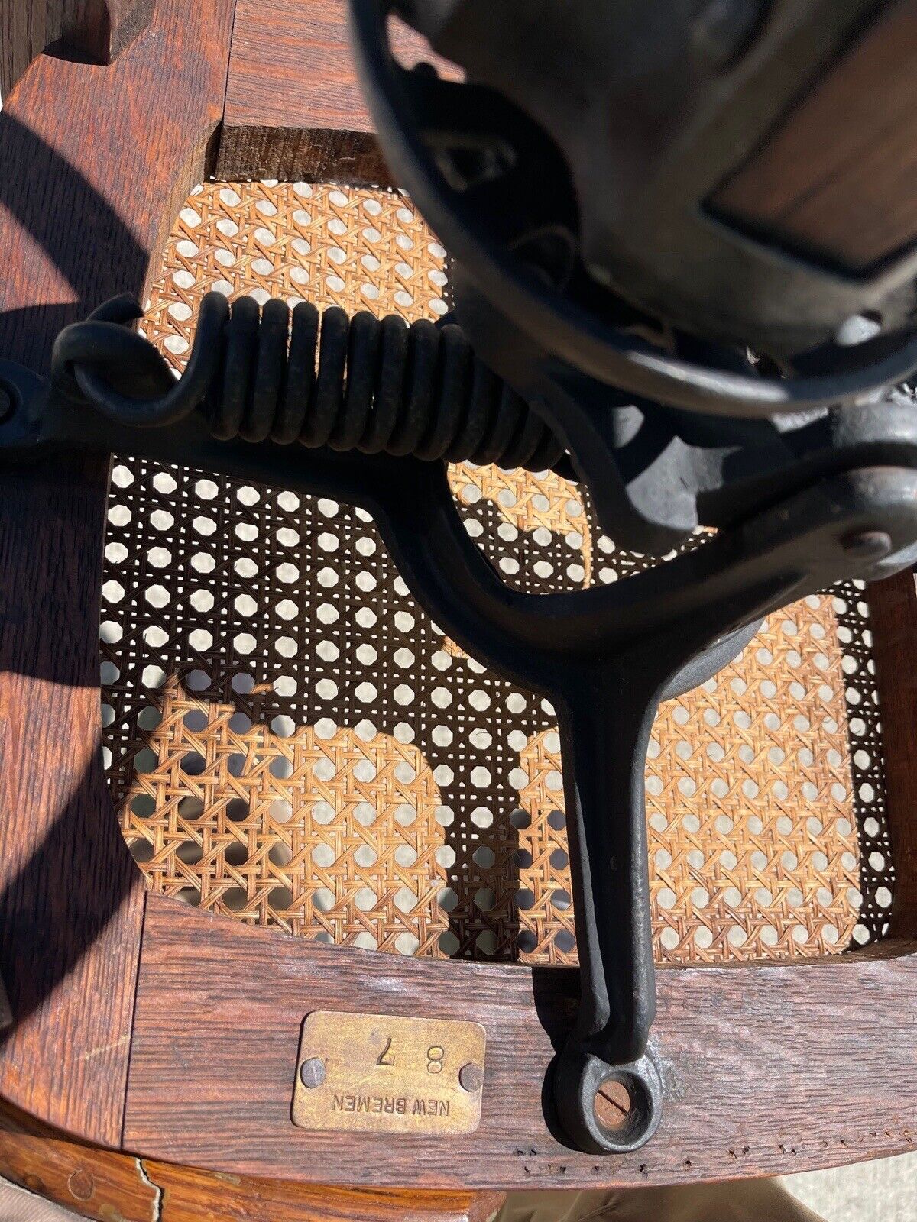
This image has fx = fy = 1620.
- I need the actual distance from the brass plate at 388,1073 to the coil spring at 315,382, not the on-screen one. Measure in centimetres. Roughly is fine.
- Approx. 23 centimetres.
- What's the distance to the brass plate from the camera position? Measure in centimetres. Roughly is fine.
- Approx. 54 centimetres.
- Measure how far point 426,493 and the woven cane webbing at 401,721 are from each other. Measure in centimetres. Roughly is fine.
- Approx. 10 centimetres.
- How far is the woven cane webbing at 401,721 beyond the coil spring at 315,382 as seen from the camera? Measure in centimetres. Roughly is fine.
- Approx. 14 centimetres.
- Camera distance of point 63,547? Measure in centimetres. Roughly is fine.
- Approx. 56 centimetres.
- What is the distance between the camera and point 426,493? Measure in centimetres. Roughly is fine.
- Approx. 60 centimetres.
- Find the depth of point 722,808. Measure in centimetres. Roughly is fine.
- Approx. 70 centimetres.
